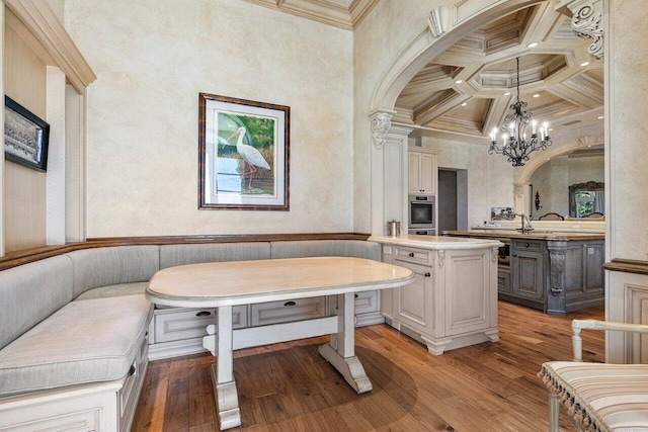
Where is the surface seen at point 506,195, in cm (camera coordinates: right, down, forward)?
(433, -48, 718)

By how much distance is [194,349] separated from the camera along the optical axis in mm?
2527

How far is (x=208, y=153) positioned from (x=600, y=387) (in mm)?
3176

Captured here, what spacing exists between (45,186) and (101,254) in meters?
0.64

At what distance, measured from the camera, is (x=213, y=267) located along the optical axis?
2.11 m

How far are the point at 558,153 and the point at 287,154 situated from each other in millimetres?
6860

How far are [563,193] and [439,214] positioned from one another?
6795 millimetres

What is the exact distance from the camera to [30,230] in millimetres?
2086

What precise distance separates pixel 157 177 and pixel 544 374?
10.4ft

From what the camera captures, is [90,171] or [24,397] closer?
[24,397]

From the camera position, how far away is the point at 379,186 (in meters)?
3.38

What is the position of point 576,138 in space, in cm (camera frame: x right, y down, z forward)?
(545, -168, 655)

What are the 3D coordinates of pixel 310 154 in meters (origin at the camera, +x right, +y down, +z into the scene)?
(-0.16, -0.72, 3.54)

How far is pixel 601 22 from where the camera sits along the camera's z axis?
1480 millimetres

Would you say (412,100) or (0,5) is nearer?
(0,5)

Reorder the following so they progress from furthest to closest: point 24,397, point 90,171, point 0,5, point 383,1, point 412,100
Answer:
1. point 412,100
2. point 383,1
3. point 90,171
4. point 0,5
5. point 24,397

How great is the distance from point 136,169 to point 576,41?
4919 mm

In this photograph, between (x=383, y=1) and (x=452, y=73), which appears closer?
(x=383, y=1)

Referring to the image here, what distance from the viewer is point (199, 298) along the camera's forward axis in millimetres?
1334

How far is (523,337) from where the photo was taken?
2.83 meters

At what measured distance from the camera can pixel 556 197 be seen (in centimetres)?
1063

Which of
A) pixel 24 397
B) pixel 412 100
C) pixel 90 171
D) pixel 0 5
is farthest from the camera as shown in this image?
pixel 412 100

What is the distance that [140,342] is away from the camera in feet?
5.12
